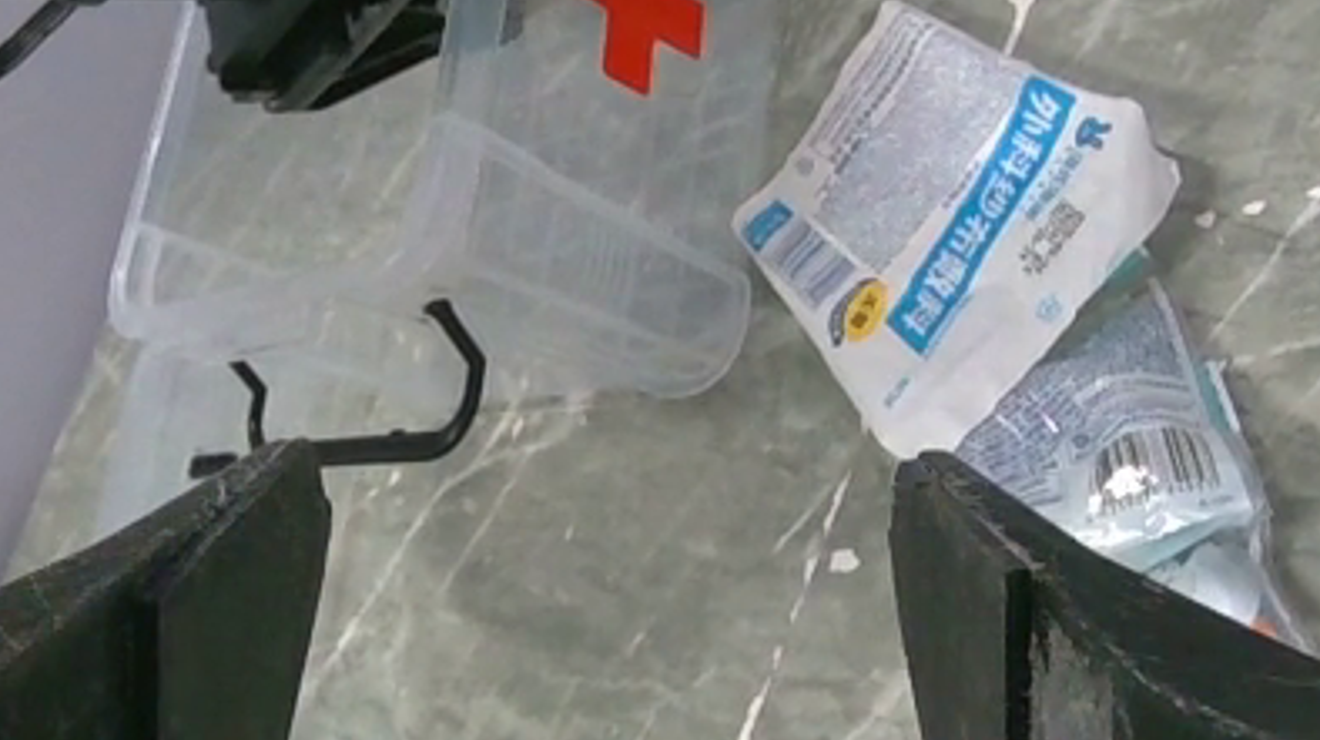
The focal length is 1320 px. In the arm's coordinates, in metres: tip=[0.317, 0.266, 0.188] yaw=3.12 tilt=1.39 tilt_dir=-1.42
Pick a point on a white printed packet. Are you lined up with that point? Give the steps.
White printed packet: pixel (956, 202)
Going straight down, the gripper lands at: (1242, 668)
Offset right in the picture ≈ -0.040 m
Offset up in the picture ≈ 0.115 m
Picture right, in the arm's axes = (cos(yaw), sin(yaw)) = (cos(3.12), sin(3.12)) = (-1.000, 0.022)
Picture up, in the arm's axes = (-sin(yaw), cos(yaw)) = (-0.022, -1.000)
Move = offset right × picture right + offset up × picture up = -0.040 × (-1.000, 0.022) + 0.115 × (-0.022, -1.000) = (0.037, -0.116) m
Goal = tip + move = (0.317, 0.266) + (0.037, -0.116) = (0.354, 0.150) m
Distance to move = √(0.037² + (-0.116)²) = 0.122 m
Lined up (within 0.02 m)? 0.122 ≥ 0.02, so no
